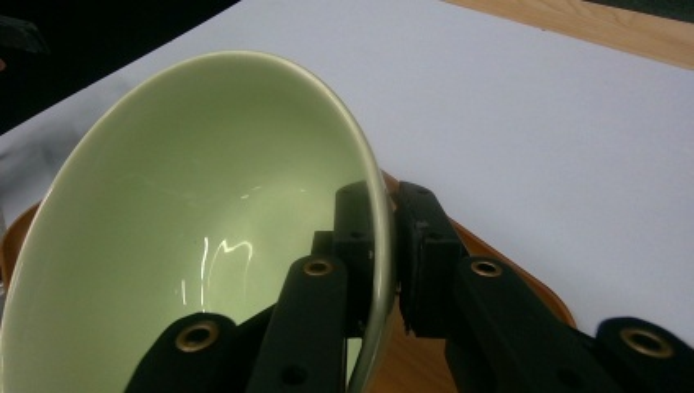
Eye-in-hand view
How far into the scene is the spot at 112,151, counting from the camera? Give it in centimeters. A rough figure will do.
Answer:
14
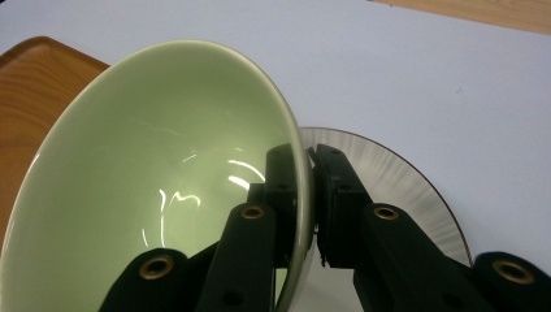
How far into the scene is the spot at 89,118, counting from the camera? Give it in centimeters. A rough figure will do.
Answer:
14
